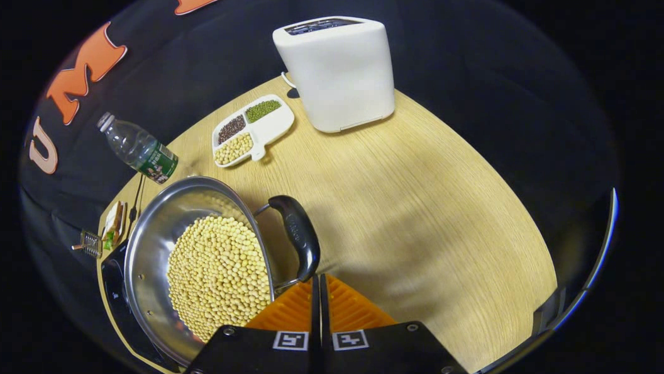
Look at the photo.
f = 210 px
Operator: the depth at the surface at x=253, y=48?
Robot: Around 39.0 centimeters.
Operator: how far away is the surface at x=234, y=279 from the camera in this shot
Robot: Around 18.0 centimeters.
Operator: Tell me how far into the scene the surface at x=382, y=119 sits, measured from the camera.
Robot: 27.2 centimeters or so.
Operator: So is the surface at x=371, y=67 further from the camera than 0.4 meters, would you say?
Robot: No
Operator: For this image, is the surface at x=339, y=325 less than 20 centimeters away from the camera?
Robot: Yes
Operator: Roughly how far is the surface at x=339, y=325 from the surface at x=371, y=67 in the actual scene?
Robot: About 25.3 centimeters.
